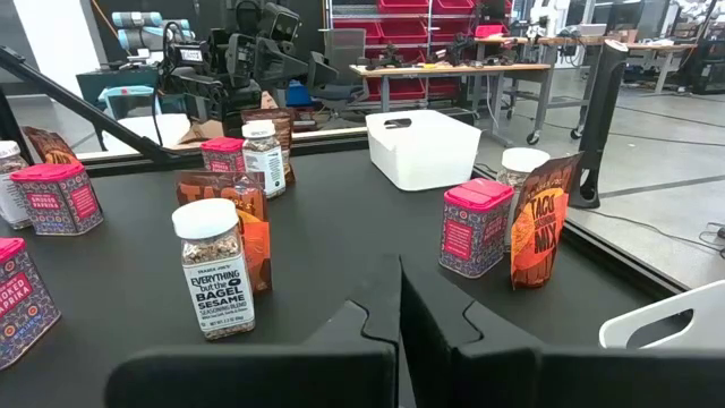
Looking down the gripper's axis, how far ahead of the tips is the jar at 205,220? Reply in plain English. -> The jar at 205,220: 148 millimeters.
How far does the arm still need to advance before the fingertips are even with the taco seasoning sachet at 539,211? Reply in plain English. -> Close to 209 millimeters.
Tell the distance of the fingers tips to the pink box at 477,205. Reply in plain English. -> 242 millimeters away.
left or right of the jaws: the jar at 205,220
Reply in plain English. -> The answer is left.
